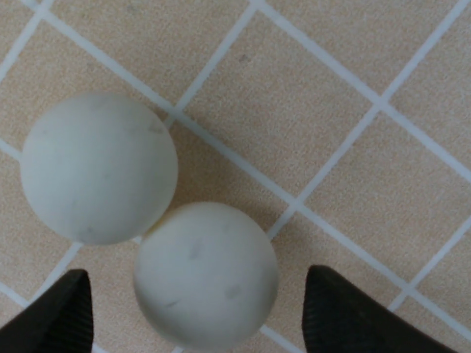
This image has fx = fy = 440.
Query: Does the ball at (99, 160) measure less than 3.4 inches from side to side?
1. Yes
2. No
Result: 1
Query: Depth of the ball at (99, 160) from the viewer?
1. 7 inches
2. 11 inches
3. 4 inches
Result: 3
